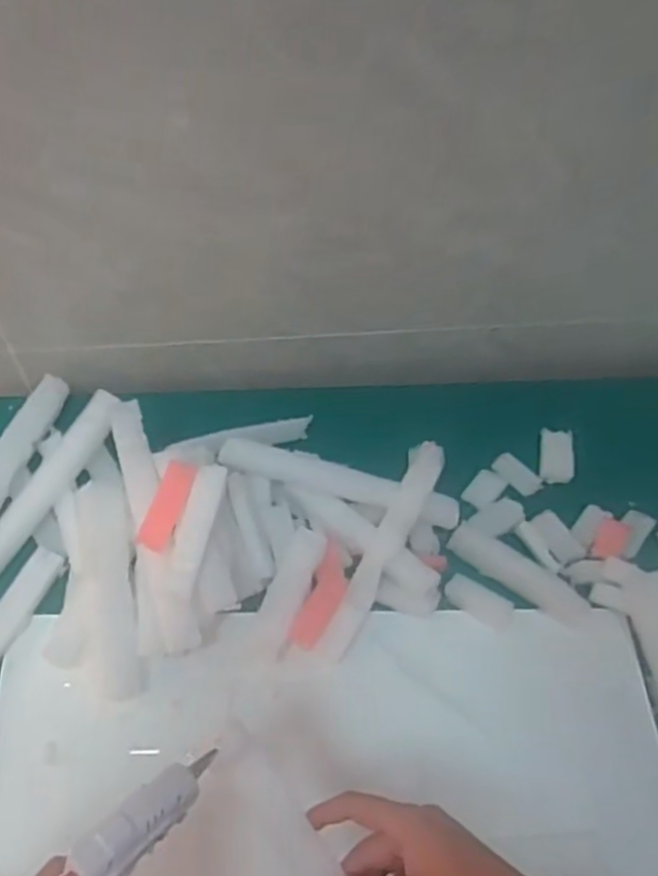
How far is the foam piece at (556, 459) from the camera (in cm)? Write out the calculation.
Opposite edges: (558, 431), (556, 483)
Real size ≈ 5.7 cm
Size in the image = sqrt((558 - 556)^2 + (483 - 431)^2) = 52 px
Focal length ≈ 740 px
Depth = focal length * real size / size in the image = 740 * 5.7 / 52 = 81.1 cm
